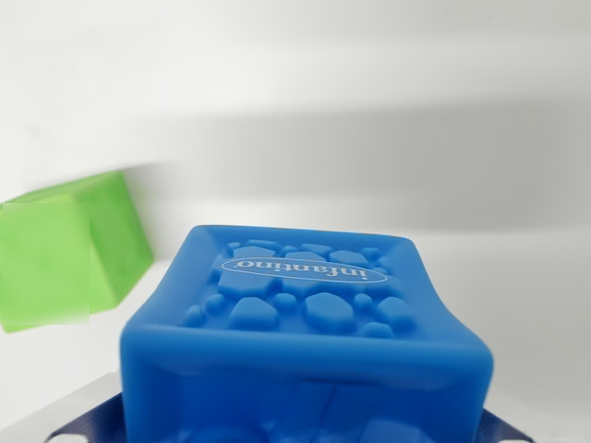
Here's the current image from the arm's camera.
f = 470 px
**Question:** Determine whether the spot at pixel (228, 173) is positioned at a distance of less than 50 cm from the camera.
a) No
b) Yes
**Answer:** b

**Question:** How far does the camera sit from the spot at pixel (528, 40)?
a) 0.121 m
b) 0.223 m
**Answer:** b

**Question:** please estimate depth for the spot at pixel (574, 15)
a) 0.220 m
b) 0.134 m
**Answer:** a

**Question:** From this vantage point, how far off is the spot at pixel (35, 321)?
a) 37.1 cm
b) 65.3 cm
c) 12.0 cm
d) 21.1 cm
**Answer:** d

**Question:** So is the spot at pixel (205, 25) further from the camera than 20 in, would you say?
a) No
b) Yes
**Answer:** a

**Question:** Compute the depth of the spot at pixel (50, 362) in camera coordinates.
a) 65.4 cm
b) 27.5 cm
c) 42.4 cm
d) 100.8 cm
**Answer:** b

